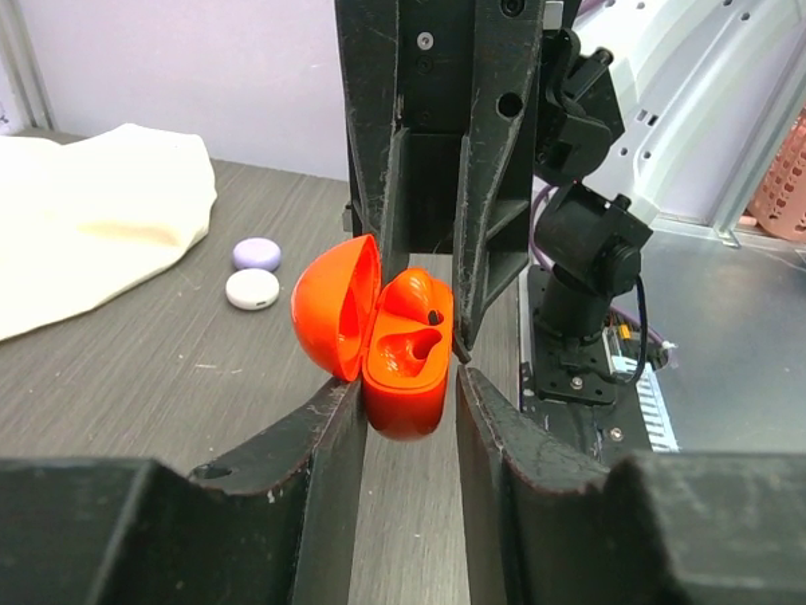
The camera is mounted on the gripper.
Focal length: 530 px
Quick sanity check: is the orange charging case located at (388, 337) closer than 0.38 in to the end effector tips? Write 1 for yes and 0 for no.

0

